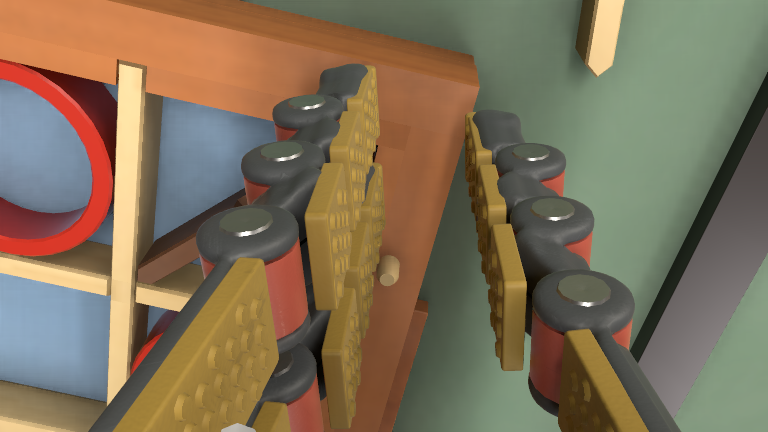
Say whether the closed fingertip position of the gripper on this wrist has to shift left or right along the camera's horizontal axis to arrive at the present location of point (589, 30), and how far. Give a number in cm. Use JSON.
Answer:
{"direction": "right", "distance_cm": 5.0}

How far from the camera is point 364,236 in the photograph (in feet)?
0.507

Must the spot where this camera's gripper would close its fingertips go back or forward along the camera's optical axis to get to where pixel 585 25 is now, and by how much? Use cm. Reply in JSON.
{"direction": "forward", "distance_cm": 4.5}

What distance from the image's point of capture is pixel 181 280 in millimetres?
252

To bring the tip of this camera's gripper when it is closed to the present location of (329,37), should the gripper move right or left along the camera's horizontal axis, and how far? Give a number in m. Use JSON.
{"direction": "left", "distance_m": 0.025}

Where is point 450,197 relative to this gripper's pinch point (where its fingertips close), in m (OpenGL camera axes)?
(0.015, -0.002, -0.088)

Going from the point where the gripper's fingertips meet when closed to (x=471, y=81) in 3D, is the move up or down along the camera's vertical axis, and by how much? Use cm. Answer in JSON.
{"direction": "up", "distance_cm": 3.0}

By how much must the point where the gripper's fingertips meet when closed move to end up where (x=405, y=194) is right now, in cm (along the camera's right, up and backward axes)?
(-0.2, -0.2, -5.2)

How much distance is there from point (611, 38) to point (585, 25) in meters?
0.011

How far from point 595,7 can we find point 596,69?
0.058 ft

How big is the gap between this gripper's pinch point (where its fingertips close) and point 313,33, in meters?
0.070

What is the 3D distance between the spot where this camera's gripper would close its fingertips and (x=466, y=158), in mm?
17

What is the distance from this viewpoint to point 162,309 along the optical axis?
0.898ft

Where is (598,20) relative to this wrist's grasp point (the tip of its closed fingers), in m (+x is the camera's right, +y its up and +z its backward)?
(0.052, 0.047, -0.035)

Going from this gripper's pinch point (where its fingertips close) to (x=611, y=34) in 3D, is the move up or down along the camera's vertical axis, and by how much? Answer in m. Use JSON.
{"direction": "up", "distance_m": 0.043}

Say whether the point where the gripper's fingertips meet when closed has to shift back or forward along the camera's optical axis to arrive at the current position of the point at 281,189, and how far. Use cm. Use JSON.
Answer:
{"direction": "back", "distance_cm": 5.0}

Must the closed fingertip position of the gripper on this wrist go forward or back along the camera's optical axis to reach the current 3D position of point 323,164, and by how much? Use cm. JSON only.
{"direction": "back", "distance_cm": 4.4}

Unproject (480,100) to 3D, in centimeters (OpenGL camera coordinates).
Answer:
(3.2, 3.8, -23.8)

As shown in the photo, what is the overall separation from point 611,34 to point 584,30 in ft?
0.036

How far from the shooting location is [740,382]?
11.28 inches
